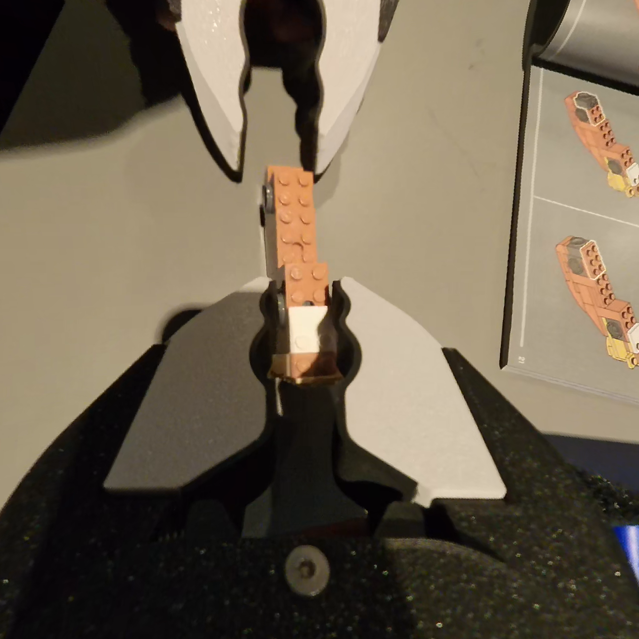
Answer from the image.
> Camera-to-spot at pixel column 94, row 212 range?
approx. 16.7 centimetres
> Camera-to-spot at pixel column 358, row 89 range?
approx. 15.5 centimetres
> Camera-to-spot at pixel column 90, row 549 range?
approx. 5.5 centimetres
